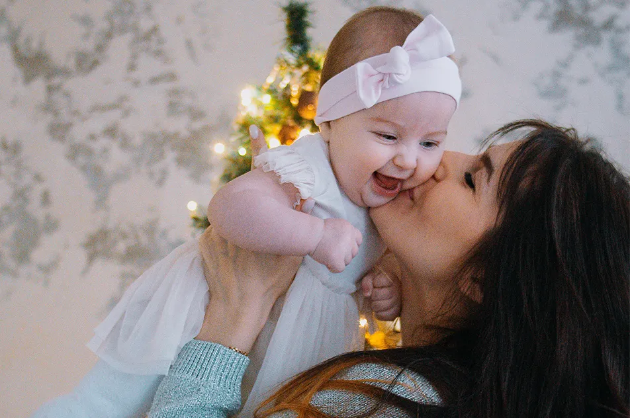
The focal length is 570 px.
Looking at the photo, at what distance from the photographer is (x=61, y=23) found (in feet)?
10.2

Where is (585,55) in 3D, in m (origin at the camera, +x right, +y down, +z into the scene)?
(1.23, -0.70, 2.60)

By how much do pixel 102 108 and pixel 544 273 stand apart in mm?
2666

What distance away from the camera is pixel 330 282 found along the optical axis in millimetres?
1242

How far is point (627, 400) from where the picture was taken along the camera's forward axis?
2.77 ft

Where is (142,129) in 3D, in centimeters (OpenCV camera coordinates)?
(-92, -42, 305)

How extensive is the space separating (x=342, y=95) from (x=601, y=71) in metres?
1.91

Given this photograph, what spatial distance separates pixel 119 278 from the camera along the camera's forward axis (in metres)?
3.02

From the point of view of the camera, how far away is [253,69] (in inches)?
121

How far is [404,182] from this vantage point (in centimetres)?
120

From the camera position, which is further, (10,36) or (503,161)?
(10,36)

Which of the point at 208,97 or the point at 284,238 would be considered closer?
the point at 284,238

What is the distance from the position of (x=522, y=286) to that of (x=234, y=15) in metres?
2.55

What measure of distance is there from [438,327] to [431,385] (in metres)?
0.21

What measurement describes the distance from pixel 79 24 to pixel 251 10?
3.08ft

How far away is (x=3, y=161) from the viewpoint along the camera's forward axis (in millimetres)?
2998

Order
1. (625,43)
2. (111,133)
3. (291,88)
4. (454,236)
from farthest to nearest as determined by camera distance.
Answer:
(111,133) > (625,43) > (291,88) > (454,236)

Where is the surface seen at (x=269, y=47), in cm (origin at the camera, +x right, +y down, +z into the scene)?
(-25, -87, 306)

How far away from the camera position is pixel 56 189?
3021 millimetres

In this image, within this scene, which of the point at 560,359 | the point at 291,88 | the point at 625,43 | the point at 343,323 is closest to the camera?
the point at 560,359

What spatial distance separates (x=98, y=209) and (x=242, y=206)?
7.32 feet

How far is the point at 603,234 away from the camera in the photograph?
925 mm

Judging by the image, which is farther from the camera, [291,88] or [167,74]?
[167,74]
